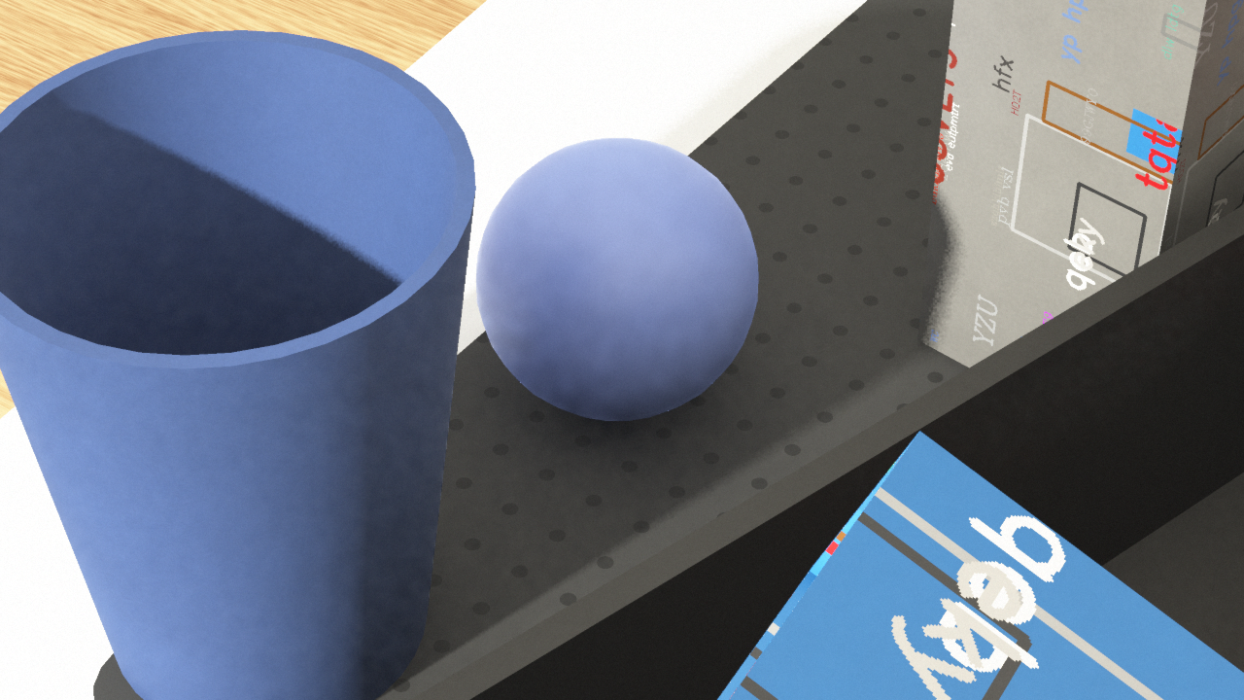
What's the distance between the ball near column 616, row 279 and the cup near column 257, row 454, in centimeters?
About 10.6 cm, straight-line.

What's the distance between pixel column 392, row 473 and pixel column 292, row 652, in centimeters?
About 4.3 cm, straight-line.

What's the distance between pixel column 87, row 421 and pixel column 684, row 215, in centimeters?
About 13.8 cm, straight-line.

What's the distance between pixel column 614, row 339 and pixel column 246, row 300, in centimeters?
About 7.0 cm, straight-line.

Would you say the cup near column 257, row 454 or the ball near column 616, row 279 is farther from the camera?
Farther: the ball

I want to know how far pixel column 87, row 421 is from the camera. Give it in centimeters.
I'd estimate 42.6 cm.

